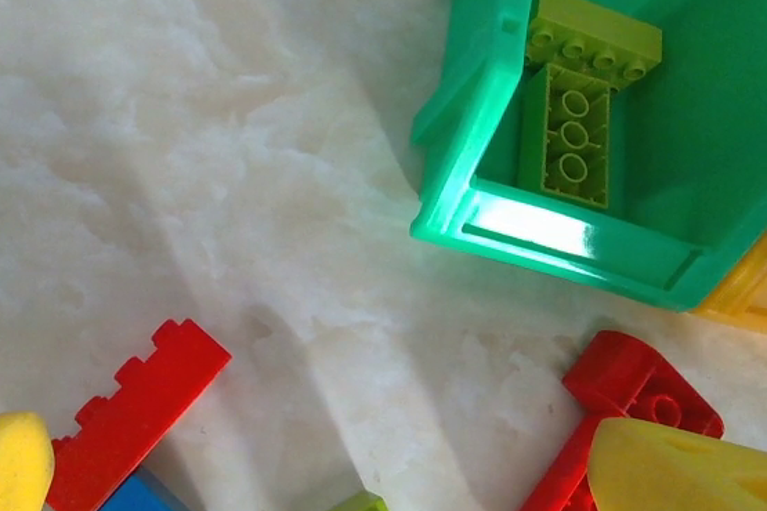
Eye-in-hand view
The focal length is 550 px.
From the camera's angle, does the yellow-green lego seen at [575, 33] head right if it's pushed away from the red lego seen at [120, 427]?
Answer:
Yes
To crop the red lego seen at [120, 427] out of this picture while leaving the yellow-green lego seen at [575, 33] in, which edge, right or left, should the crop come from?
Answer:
Left
